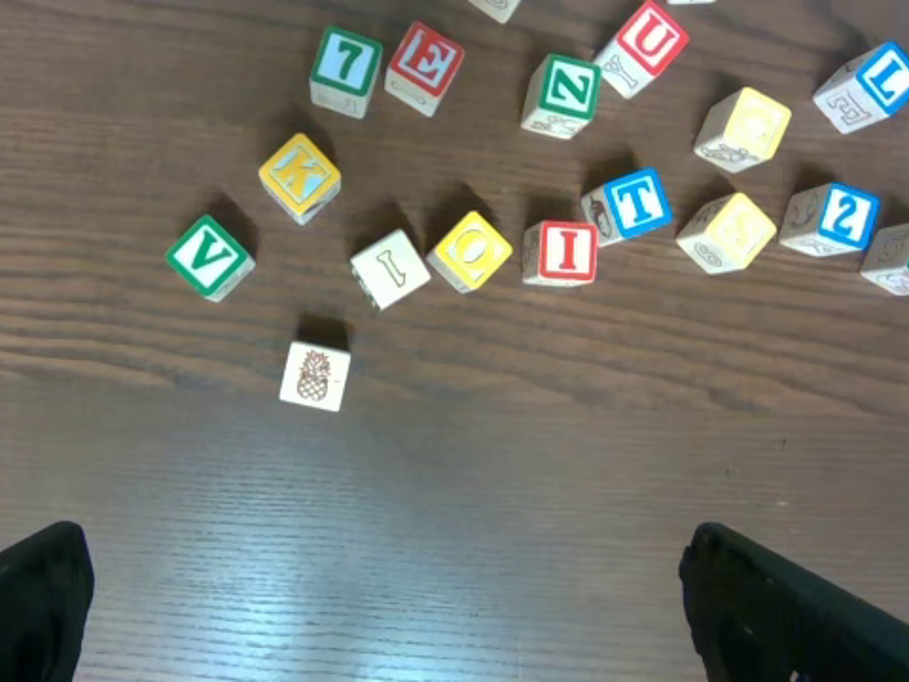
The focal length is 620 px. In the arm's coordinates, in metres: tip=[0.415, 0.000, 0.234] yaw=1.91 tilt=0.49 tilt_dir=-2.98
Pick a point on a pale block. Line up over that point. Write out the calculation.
Pale block: at (315, 368)
Spot straight below the gripper: (335, 416)
Error right in the picture ≈ -0.011 m
Error up in the picture ≈ 0.026 m
Picture right, in the arm's axes = (cos(yaw), sin(yaw)) = (cos(1.91), sin(1.91)) = (-0.333, 0.943)
Picture up, in the arm's axes = (-sin(yaw), cos(yaw)) = (-0.943, -0.333)
Move = error right * picture right + error up * picture up = -0.011 * (-0.333, 0.943) + 0.026 * (-0.943, -0.333) = (-0.021, -0.019) m
New position = tip + move = (0.415, 0.000) + (-0.021, -0.019) = (0.394, -0.019) m
Length of the move = sqrt((-0.021)^2 + (-0.019)^2) = 0.028 m
Lined up before the move (within 0.02 m)? 0.028 >= 0.02, so no
